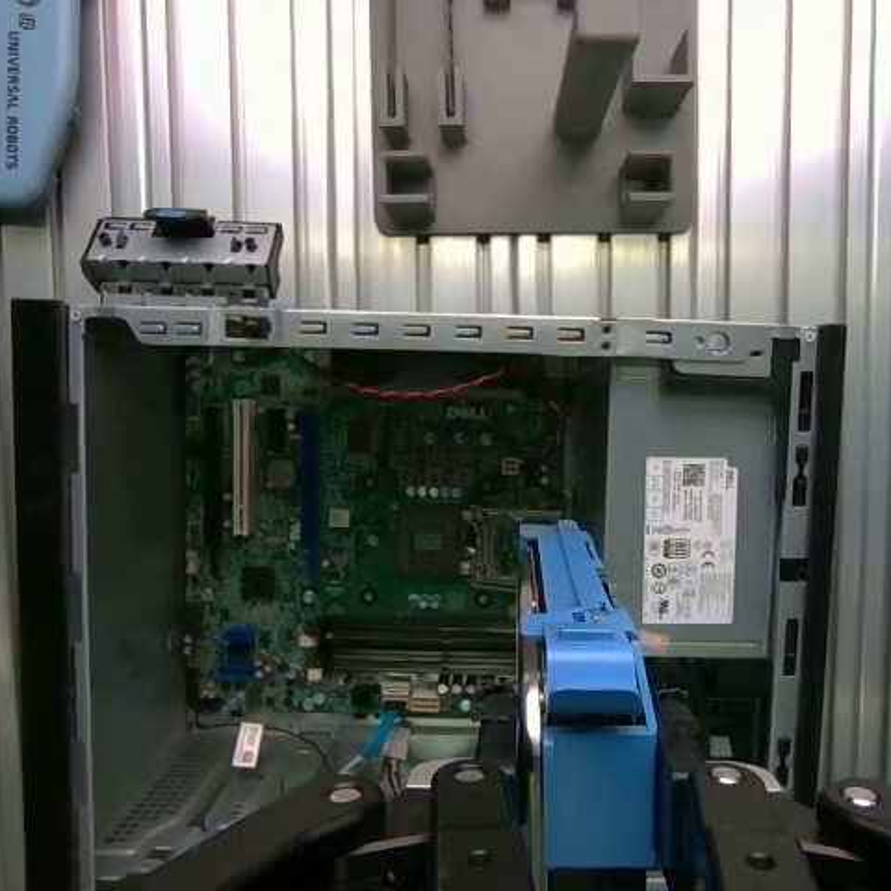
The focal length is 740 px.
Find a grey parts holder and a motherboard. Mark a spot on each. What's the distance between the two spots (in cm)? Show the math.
Grey parts holder: at (533, 116), depth ≈ 47.0 cm
Motherboard: at (361, 500), depth ≈ 47.3 cm
Difference across the image ≈ 27.1 cm
Depth difference = 47.3 − 47.0 = 0.3 cm
Straight-line distance = √(difference across the image² + depth difference²) = √(27.1² + 0.3²) = 27.1 cm
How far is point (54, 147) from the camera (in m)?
0.44
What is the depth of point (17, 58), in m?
0.43
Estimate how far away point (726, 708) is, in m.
0.35
